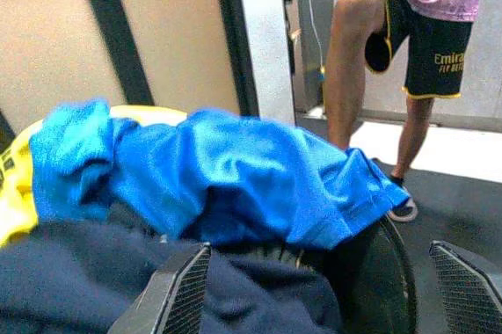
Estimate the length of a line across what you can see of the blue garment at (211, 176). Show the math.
Real size ≈ 31.3 cm
Edge pixels: (32, 152), (401, 202)
Apparent size = sqrt((401 - 32)^2 + (202 - 152)^2) = 372 px
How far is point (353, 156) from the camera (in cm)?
30.9
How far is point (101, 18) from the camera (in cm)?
73.2
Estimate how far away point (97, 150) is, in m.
0.25
